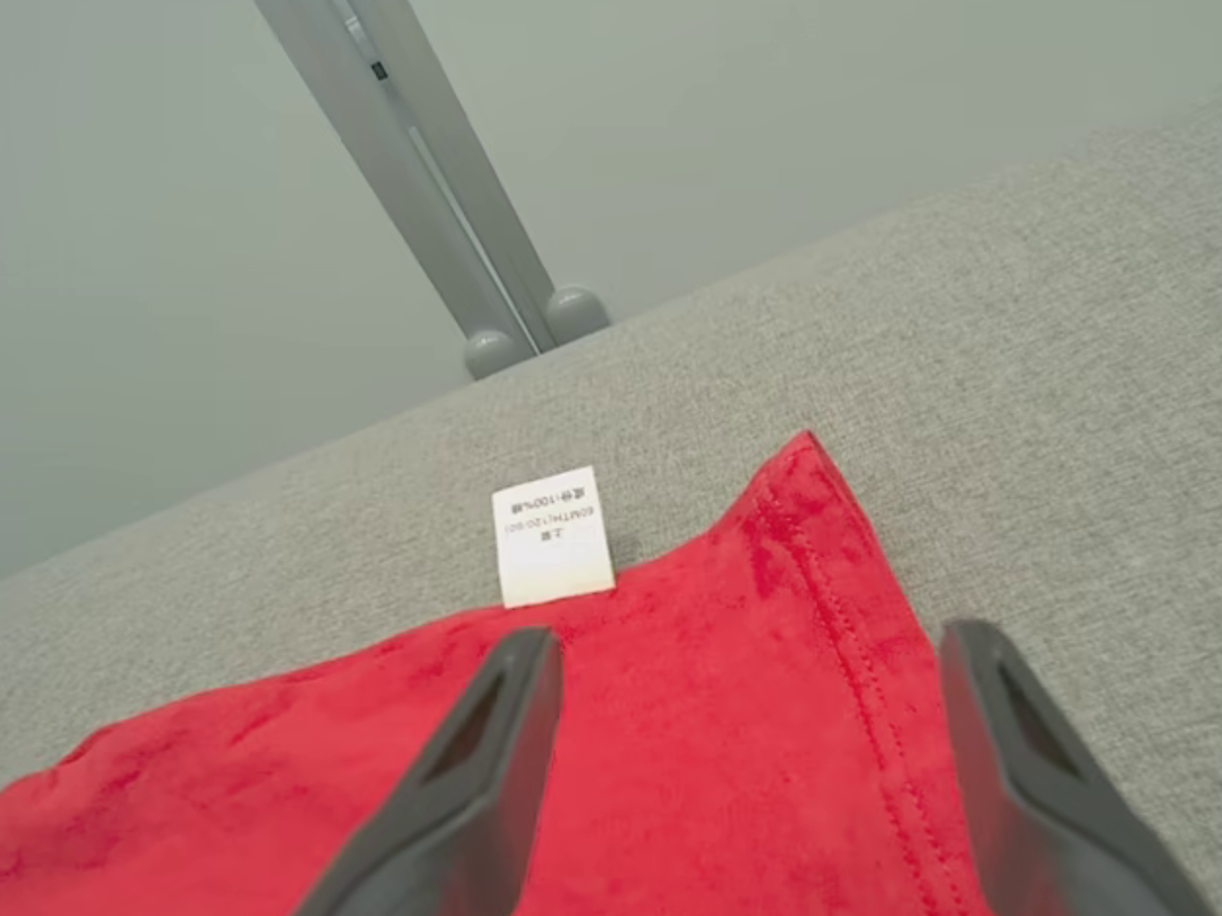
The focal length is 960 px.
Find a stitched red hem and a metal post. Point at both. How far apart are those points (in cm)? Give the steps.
Stitched red hem: at (909, 813), depth ~ 16.4 cm
Metal post: at (384, 114), depth ~ 54.9 cm
Offset across the image ~ 38.1 cm
Depth offset = 54.9 - 16.4 = 38.5 cm
Straight-line distance = sqrt(offset across the image**2 + depth offset**2) = sqrt(38.1**2 + 38.5**2) = 54.2 cm
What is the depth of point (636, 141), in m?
0.58
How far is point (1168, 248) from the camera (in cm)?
26.2
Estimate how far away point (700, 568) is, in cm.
22.2
